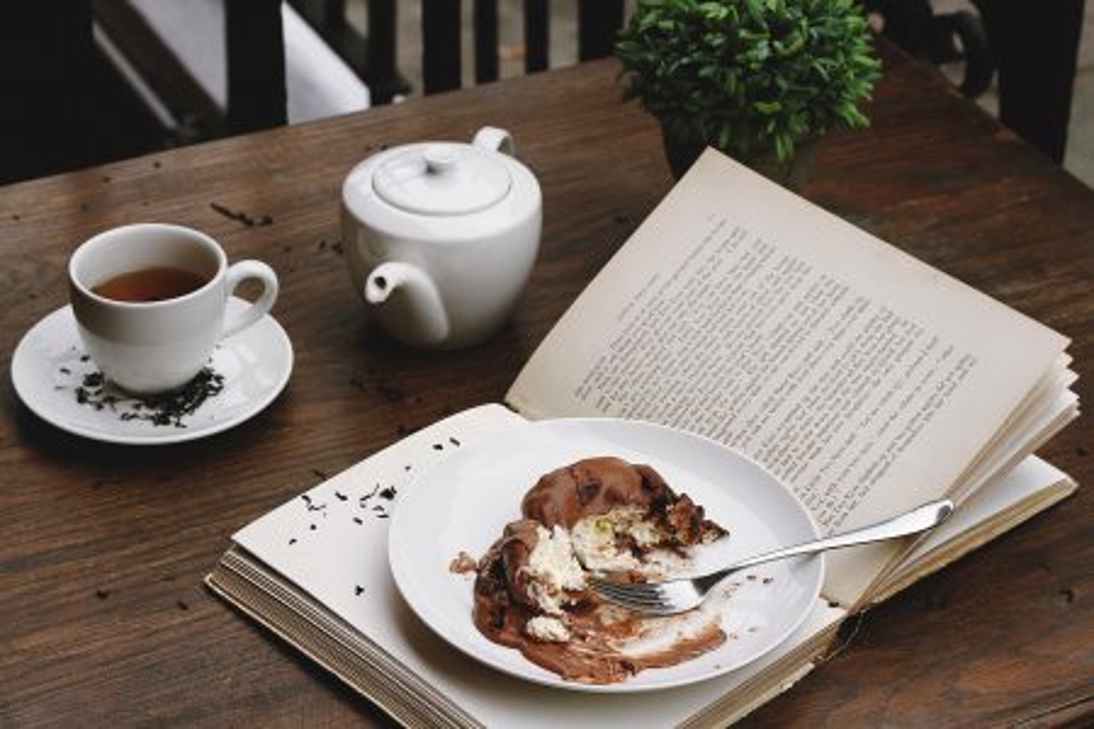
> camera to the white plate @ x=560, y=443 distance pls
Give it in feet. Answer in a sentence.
From the lens, the white plate @ x=560, y=443 is about 4.0 ft away.
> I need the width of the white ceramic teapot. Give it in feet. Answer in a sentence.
The width of the white ceramic teapot is 0.4 ft.
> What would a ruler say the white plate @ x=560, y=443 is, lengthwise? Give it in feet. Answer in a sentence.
The overall length of the white plate @ x=560, y=443 works out to 0.6 ft.
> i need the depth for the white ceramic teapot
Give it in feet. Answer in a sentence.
The white ceramic teapot has a depth from the camera of 4.1 ft.
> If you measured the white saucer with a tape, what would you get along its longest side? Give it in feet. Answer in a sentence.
Measured end to end, the white saucer is approximately 0.4 ft.
